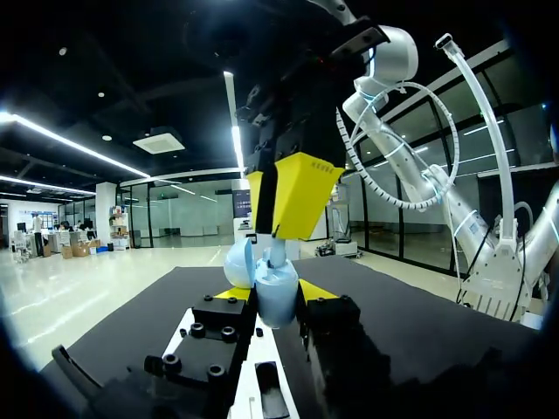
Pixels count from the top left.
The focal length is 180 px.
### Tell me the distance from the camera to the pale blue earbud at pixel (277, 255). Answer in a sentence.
The range from the camera to the pale blue earbud at pixel (277, 255) is 9.6 cm.

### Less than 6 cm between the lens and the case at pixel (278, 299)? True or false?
false

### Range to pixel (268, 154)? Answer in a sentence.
The range from the camera to pixel (268, 154) is 10.7 cm.

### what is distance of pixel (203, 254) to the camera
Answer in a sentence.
In camera coordinates, pixel (203, 254) has a depth of 374.4 cm.

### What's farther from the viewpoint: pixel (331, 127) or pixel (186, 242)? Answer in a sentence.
Between pixel (331, 127) and pixel (186, 242), the one lying at greater depth is pixel (186, 242).

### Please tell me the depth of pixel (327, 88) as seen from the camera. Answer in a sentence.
The camera sees pixel (327, 88) at a depth of 7.7 cm.

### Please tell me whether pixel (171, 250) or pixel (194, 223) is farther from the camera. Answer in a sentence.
Out of pixel (171, 250) and pixel (194, 223), the one further from the camera is pixel (194, 223).

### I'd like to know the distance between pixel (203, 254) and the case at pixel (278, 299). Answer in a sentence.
The 3D distance between pixel (203, 254) and the case at pixel (278, 299) comes to 414.6 cm.

